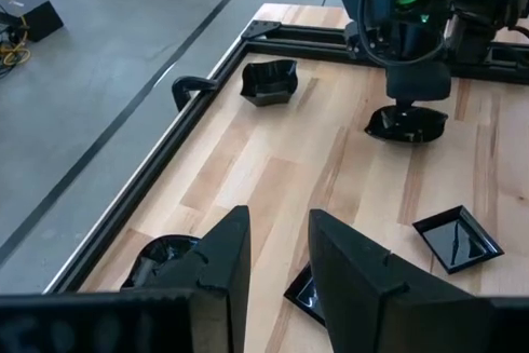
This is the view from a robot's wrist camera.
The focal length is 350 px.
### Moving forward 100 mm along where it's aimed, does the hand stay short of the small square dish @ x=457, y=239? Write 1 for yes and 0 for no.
1

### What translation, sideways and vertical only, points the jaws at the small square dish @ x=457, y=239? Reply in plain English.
In the plane at right angles to the fingers, the tool must move to align with the small square dish @ x=457, y=239 by 207 mm right and 146 mm down.

